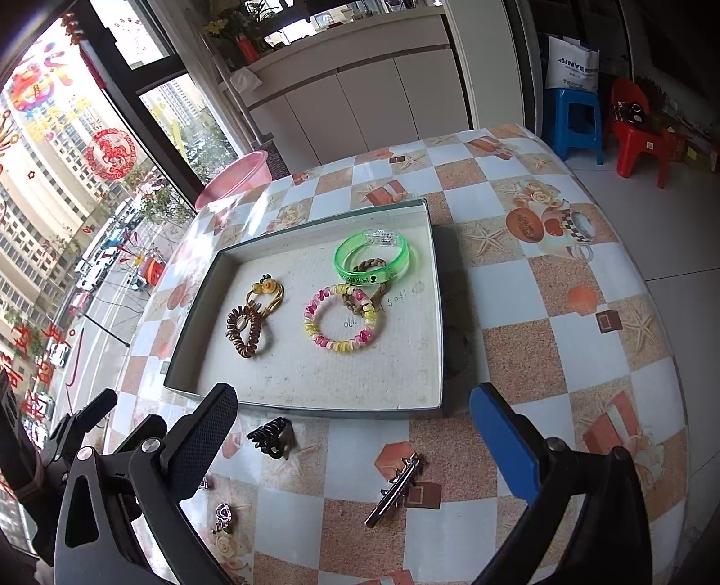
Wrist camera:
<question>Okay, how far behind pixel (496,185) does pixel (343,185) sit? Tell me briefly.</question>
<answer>About 11.6 cm further away.</answer>
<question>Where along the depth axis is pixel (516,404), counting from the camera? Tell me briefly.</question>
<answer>Approximately 16.7 cm.</answer>
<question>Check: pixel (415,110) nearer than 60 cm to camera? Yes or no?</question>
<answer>no</answer>
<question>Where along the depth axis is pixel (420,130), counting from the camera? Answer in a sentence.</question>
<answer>The camera is 122.3 cm from pixel (420,130).</answer>
